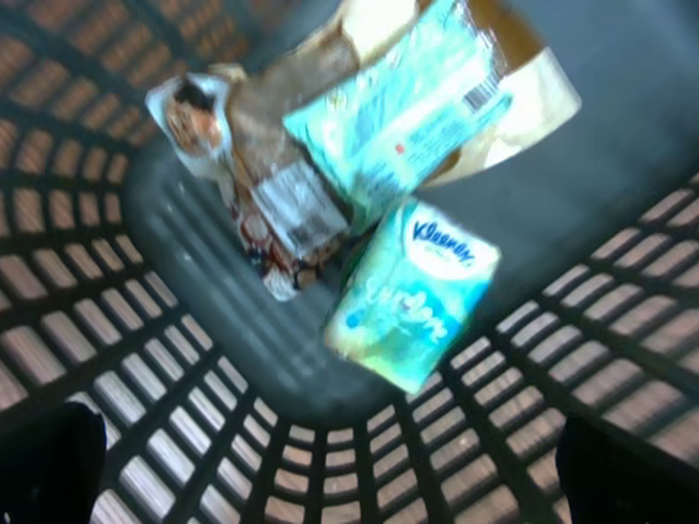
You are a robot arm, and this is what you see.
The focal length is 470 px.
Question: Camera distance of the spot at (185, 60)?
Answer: 0.251 metres.

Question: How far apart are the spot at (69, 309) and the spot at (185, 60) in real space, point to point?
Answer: It comes to 0.143 metres.

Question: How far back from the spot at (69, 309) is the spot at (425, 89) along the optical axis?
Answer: Roughly 0.044 metres.

